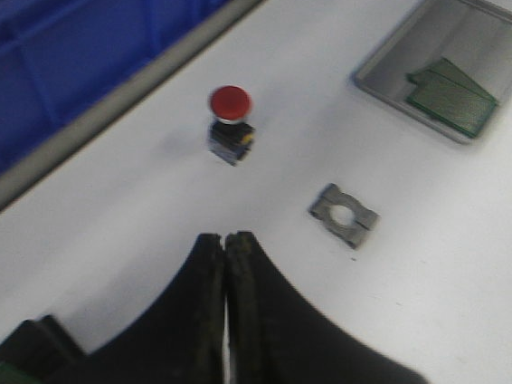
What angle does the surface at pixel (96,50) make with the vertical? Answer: Approx. 10 degrees.
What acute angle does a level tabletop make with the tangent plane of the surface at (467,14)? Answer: Approx. 1 degree.
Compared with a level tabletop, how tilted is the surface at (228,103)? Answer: Approx. 4 degrees.
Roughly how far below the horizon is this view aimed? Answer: Approx. 59 degrees.
